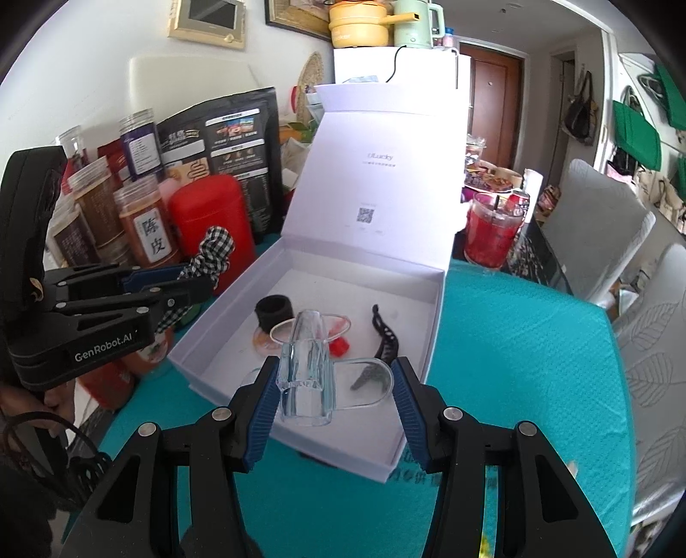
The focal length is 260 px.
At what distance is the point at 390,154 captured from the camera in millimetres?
314

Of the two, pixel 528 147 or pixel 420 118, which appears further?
pixel 528 147

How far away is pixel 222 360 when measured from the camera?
10.72 inches

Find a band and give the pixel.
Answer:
[275,309]

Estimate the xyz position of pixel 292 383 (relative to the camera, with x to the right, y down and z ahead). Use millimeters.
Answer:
(-19, 39, 107)

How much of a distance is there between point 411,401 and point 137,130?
416 millimetres

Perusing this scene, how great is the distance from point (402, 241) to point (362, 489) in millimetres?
262

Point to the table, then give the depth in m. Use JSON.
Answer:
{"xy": [514, 343], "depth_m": 0.265}

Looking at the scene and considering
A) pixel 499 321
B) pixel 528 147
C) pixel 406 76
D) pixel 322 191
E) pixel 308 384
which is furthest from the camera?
pixel 528 147

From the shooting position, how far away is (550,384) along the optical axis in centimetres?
21.5

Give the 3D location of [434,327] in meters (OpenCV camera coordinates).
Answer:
(0.094, 0.034, 0.242)

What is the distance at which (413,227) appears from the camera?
0.30m

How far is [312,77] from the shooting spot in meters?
0.52

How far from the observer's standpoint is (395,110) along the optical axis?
12.34 inches

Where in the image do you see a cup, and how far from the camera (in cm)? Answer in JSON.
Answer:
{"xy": [493, 234], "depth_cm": 33.7}

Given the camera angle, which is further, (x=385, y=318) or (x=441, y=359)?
(x=385, y=318)

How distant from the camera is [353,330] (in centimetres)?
29.9

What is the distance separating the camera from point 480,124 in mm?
2705

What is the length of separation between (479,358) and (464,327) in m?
0.04

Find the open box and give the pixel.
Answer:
(433, 301)

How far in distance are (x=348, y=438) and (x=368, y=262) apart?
203 mm
